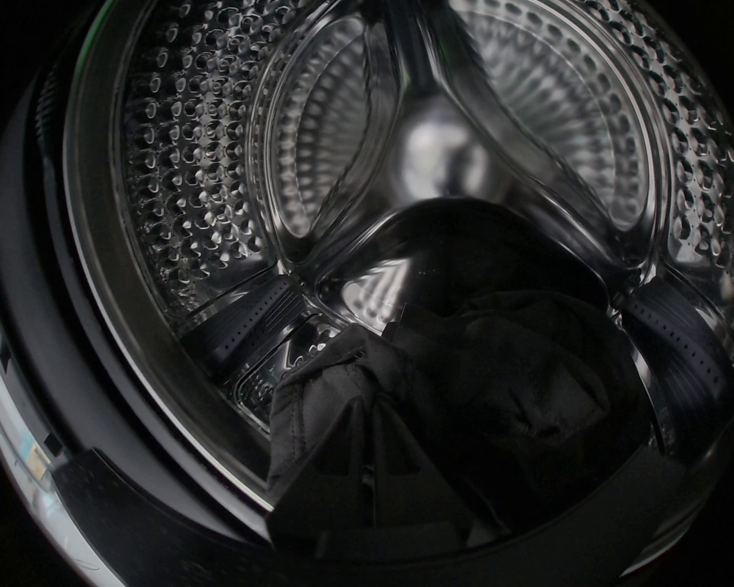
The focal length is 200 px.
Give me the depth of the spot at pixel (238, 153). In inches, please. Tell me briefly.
Seen from the camera, the spot at pixel (238, 153) lies at a depth of 8.0 in.
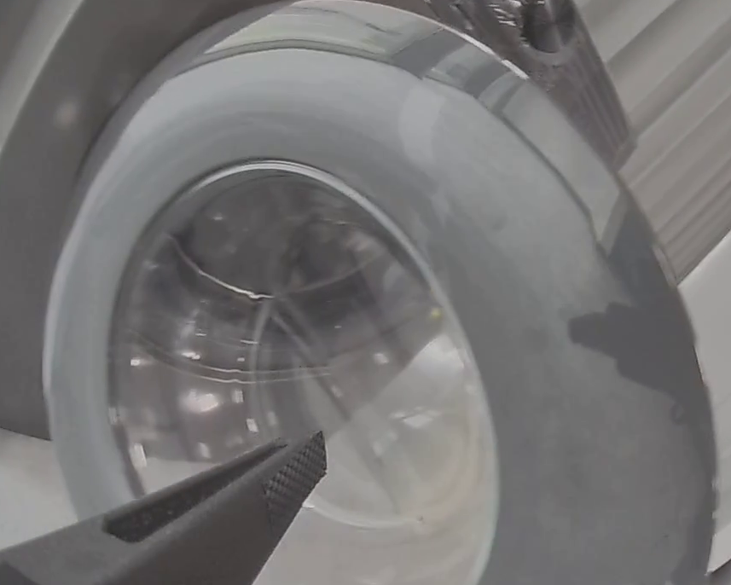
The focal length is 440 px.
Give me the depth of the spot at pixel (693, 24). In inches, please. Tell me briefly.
Seen from the camera, the spot at pixel (693, 24) lies at a depth of 32.5 in.
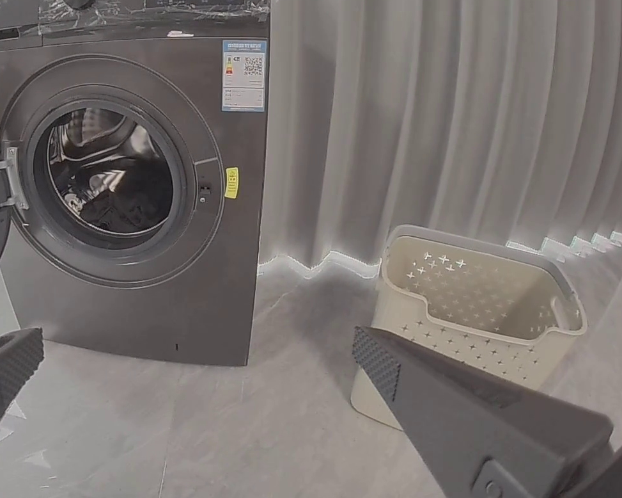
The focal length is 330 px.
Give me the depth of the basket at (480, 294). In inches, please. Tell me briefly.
Seen from the camera, the basket at (480, 294) lies at a depth of 30.8 in.
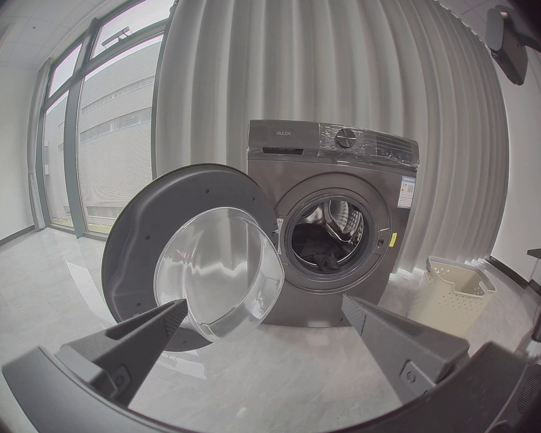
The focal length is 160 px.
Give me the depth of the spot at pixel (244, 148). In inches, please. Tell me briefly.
Seen from the camera, the spot at pixel (244, 148) lies at a depth of 35.4 in.
